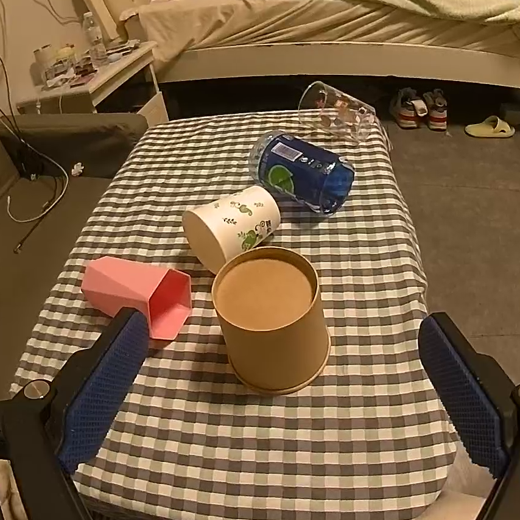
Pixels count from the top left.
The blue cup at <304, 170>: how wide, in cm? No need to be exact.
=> 7 centimeters.
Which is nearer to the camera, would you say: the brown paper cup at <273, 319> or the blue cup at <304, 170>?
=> The brown paper cup.
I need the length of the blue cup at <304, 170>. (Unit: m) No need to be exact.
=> 0.12 meters.
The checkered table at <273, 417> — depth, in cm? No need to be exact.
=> 26 centimeters.
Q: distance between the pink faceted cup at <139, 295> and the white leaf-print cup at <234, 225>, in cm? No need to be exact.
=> 11 centimeters.
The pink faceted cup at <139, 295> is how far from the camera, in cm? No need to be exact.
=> 28 centimeters.
